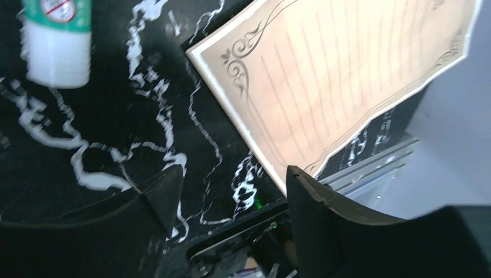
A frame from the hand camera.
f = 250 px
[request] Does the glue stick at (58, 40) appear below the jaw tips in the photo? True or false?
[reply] false
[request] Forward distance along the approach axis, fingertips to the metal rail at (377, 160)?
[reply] 135 millimetres
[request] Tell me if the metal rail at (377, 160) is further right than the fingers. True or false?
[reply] true
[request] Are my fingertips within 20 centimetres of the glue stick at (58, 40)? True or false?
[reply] true
